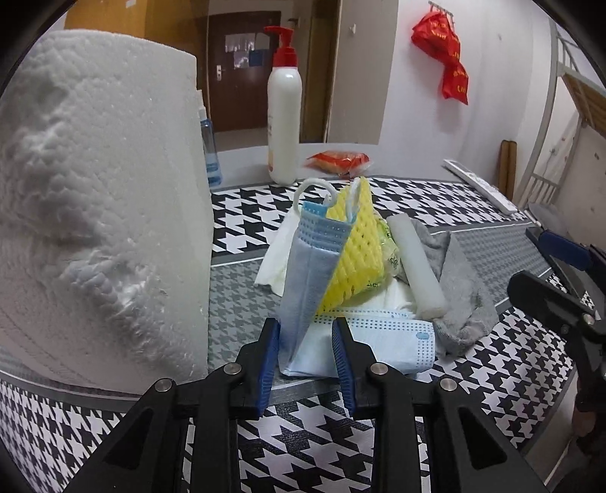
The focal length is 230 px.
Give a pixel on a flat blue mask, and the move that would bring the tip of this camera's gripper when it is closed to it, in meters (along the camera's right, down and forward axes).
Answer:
(390,337), offset (0.051, 0.009, -0.003)

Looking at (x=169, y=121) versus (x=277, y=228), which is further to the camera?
(x=277, y=228)

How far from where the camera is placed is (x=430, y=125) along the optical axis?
1135mm

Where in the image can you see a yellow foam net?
[356,250]

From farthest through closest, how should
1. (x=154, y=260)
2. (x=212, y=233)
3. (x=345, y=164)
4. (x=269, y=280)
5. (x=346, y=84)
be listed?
(x=346, y=84)
(x=345, y=164)
(x=212, y=233)
(x=269, y=280)
(x=154, y=260)

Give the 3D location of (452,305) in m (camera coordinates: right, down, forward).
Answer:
(0.108, 0.030, 0.145)

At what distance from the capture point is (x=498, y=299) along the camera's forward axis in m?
0.17

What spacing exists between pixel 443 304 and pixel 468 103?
1770 mm

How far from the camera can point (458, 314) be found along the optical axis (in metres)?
0.14

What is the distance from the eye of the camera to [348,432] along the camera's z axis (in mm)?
102

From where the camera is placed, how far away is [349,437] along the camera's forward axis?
0.326 ft

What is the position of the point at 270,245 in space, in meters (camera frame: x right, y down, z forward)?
(-0.030, -0.016, 0.201)

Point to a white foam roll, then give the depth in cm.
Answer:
[416,265], 16.6 cm

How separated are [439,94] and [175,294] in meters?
1.64

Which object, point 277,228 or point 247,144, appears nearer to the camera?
point 277,228

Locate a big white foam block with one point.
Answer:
(94, 189)

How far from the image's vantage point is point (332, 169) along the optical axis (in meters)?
0.30

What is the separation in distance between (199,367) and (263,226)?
0.483 ft

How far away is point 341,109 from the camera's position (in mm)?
1517

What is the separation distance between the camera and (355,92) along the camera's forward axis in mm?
1251

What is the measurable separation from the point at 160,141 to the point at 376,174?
1.029 feet
